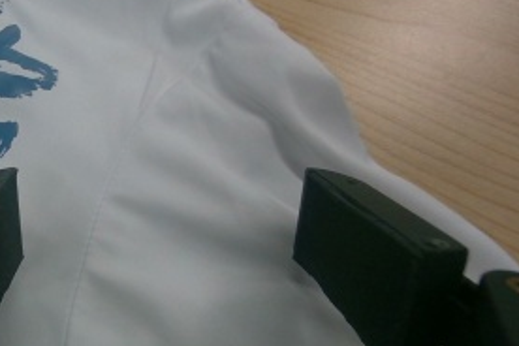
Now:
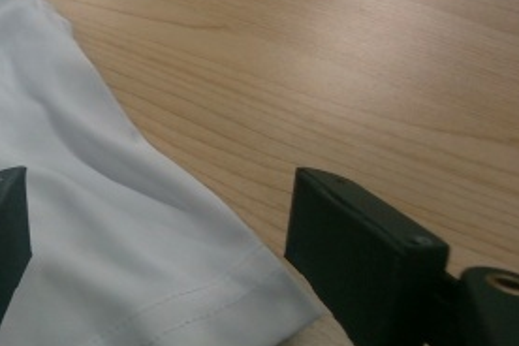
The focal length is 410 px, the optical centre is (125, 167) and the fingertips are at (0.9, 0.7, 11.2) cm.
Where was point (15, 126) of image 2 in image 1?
[232, 141]
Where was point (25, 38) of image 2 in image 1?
[237, 39]
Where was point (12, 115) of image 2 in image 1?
[227, 127]
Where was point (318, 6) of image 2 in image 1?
out of view
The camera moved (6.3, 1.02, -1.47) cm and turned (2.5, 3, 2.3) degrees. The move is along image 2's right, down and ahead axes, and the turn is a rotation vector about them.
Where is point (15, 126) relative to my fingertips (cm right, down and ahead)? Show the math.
Match in image 1: (232, 141)
Lens distortion: small
Corrected for the turn = (232, 141) rotated by (-2.5, -3, -2.3) degrees = (208, 155)
Parallax in x = 208 - 15 = 193 px
Pixels from centre = 208 - 125 = 83 px
Depth = (focal length * move right - pixels from centre * move ahead) / parallax = (410 * 6.3 - 83 * (-1.47)) / 193 = (2583 - (-122.01)) / 193 = 2705.01 / 193 = 14.0 cm
Right of the camera = (x - centre x) * depth / focal length = (15 - 125) * 14.0 / 410 = -3.8 cm
Down from the camera = (y - centre y) * depth / focal length = (126 - 167) * 14.0 / 410 = -1.4 cm
Offset = (right, down, depth) - fingertips = (-3.8, -1.4, 14.0) - (0.9, 0.7, 11.2) = (-4.7, -2.1, 2.8) cm
Would the fingertips close on that exact spot? no
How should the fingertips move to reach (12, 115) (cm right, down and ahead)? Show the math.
Match in image 1: (227, 127)
Lens distortion: small
Corrected for the turn = (227, 127) rotated by (-2.5, -3, -2.3) degrees = (203, 142)
Parallax in x = 203 - 12 = 191 px
Pixels from centre = 203 - 125 = 78 px
Depth = (focal length * move right - pixels from centre * move ahead) / parallax = (410 * 6.3 - 78 * (-1.47)) / 191 = (2583 - (-114.66)) / 191 = 2697.66 / 191 = 14.1 cm
Right of the camera = (x - centre x) * depth / focal length = (12 - 125) * 14.1 / 410 = -3.9 cm
Down from the camera = (y - centre y) * depth / focal length = (115 - 167) * 14.1 / 410 = -1.8 cm
Offset = (right, down, depth) - fingertips = (-3.9, -1.8, 14.1) - (0.9, 0.7, 11.2) = (-4.8, -2.5, 2.9) cm
Would the fingertips close on that exact spot? no
